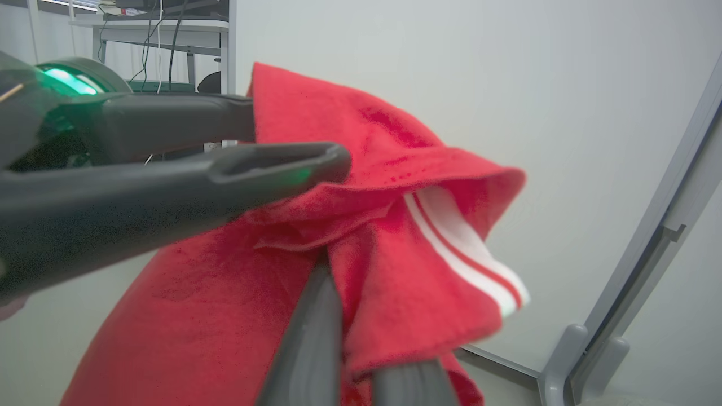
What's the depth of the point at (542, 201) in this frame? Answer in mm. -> approx. 533 mm
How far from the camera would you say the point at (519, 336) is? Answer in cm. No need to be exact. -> approx. 63 cm
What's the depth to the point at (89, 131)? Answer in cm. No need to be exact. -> approx. 8 cm
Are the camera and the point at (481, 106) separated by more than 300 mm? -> yes
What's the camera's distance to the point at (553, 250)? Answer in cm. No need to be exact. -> approx. 55 cm
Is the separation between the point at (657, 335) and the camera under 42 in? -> yes
